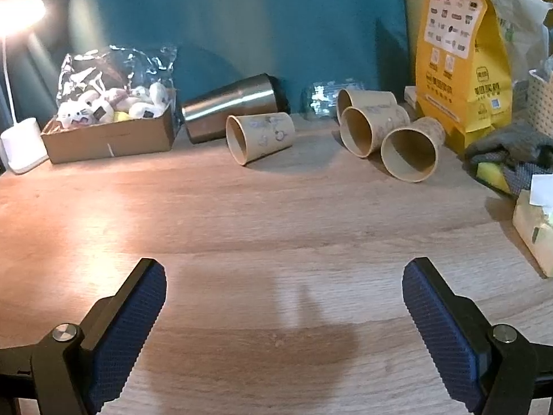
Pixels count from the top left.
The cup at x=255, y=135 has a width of 6 cm.
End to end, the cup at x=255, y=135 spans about 10 cm.
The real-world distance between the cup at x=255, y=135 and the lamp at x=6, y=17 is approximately 49 cm.
